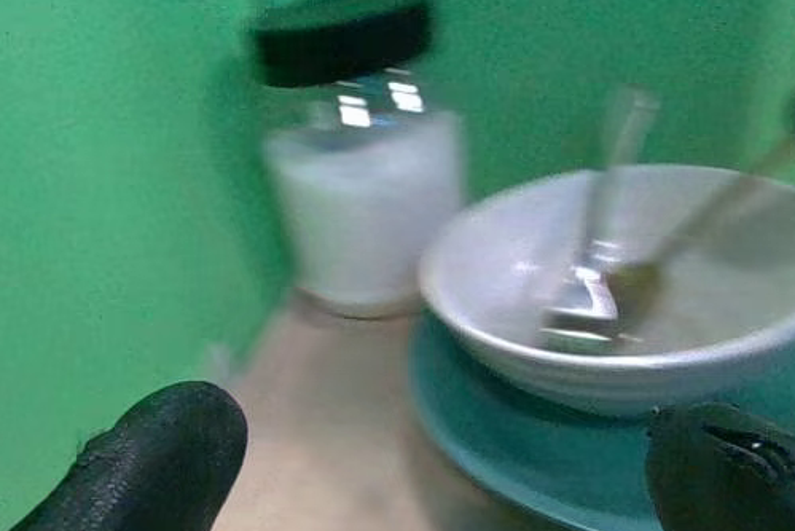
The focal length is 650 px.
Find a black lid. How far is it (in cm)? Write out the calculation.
Position in the image: (344, 35)
Edges: (257, 55), (429, 15)
Size in the image = sqrt((429 - 257)**2 + (55 - 15)**2) = 177 px
Real size ~ 8.5 cm
Distance = focal length * real size / size in the image = 650 * 8.5 / 177 = 31.2 cm
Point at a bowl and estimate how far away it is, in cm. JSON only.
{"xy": [776, 267], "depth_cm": 25.6}
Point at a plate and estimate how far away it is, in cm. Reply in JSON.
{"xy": [561, 463], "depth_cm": 25.1}
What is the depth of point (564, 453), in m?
0.258
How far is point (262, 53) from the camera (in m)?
0.306
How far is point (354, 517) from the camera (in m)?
0.260
